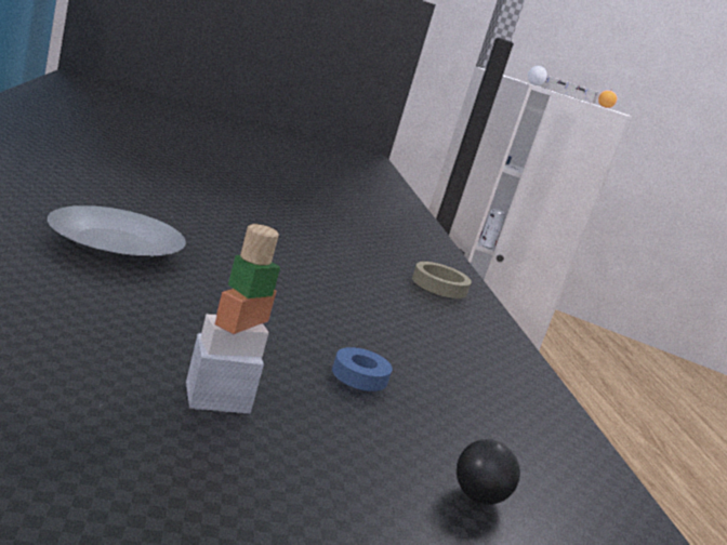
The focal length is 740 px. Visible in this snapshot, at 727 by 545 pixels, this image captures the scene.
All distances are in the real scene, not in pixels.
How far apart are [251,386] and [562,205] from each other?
6.386 ft

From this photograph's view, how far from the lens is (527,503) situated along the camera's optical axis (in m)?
0.708

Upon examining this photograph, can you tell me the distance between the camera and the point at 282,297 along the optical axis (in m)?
1.023

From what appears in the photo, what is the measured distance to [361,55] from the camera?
2.319 meters

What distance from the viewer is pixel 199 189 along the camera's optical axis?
4.631 ft

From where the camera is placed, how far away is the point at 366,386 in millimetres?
832

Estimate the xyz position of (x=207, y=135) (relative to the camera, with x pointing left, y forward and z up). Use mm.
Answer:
(397, 1904, 348)

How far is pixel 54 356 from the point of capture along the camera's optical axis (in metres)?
0.720

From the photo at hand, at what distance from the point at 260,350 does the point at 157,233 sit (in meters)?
0.444

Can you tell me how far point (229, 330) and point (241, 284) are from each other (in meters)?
0.043

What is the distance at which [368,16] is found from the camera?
89.78 inches

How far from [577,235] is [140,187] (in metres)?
1.599

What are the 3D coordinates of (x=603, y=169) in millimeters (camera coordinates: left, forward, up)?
(-782, 2396, 337)

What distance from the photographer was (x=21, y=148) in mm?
1329

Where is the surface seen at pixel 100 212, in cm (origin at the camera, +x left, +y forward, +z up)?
(37.8, 108.1, 8.6)

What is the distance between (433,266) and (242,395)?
0.653 meters

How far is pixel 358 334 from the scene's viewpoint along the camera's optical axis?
977mm

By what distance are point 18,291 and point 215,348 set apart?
0.916 ft
